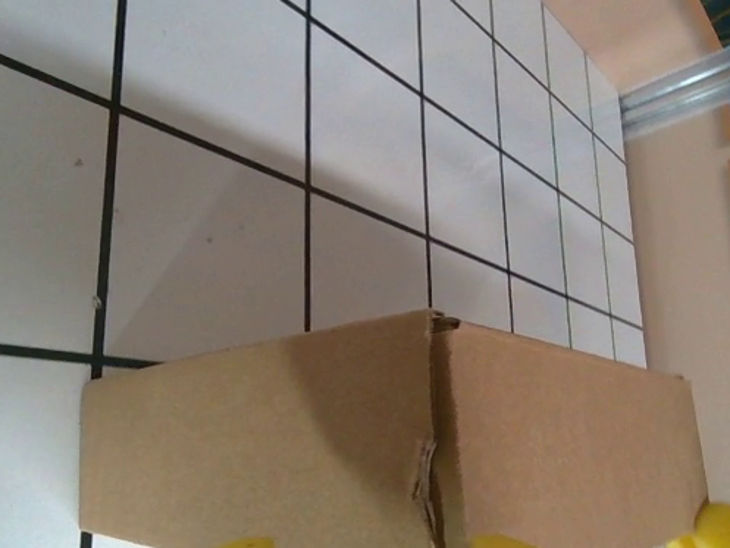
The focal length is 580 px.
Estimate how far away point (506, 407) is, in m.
0.112
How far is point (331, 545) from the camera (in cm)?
11.4
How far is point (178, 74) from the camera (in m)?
0.249
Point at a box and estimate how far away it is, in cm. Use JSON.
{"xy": [369, 445], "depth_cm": 10.8}
